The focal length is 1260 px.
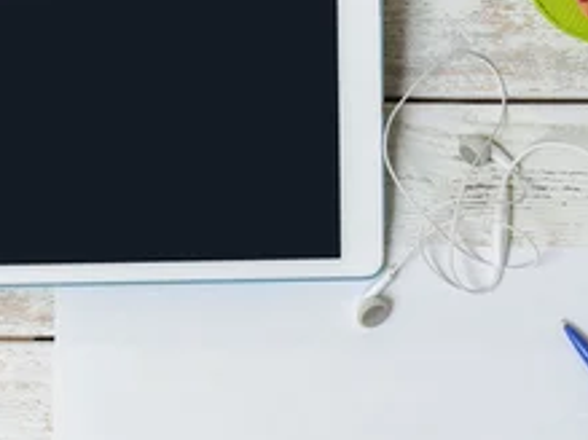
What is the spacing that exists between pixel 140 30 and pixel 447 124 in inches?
7.5

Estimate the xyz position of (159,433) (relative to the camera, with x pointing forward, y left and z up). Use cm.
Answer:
(74, 8, -13)

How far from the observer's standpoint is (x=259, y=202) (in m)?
0.72

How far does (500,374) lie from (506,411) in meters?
0.02

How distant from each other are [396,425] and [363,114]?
184 mm

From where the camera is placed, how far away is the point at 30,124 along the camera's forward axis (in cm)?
70

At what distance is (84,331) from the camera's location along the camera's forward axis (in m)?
0.73

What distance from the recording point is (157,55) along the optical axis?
712mm

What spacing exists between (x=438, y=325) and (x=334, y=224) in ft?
0.30

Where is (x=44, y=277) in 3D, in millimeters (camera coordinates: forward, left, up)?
(706, 142, -33)

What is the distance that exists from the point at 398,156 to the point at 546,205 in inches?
3.6

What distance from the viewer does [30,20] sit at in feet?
2.31

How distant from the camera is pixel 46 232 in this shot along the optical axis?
70cm

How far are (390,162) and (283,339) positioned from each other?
4.8 inches

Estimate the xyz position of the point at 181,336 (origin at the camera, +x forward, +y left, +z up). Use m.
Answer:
(0.74, 0.07, -0.07)

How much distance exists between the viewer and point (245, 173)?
0.72m

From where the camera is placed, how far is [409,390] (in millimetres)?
755

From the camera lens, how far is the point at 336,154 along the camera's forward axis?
73cm
